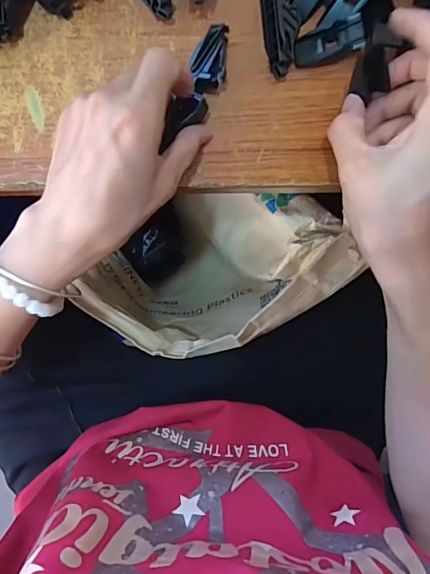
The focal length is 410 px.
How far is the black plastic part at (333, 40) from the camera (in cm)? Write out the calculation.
Opposite edges: (294, 59), (362, 29)
Real size ≈ 4.7 cm
Apparent size = √((362 − 294)² + (59 − 29)²) = 74 px
Distance = focal length × real size / apparent size = 410 × 4.7 / 74 = 26.0 cm
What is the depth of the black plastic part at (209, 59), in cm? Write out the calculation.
Opposite edges: (212, 24), (207, 93)
Real size ≈ 4.3 cm
Apparent size = √((212 − 207)² + (93 − 24)²) = 69 px
Distance = focal length × real size / apparent size = 410 × 4.3 / 69 = 25.6 cm
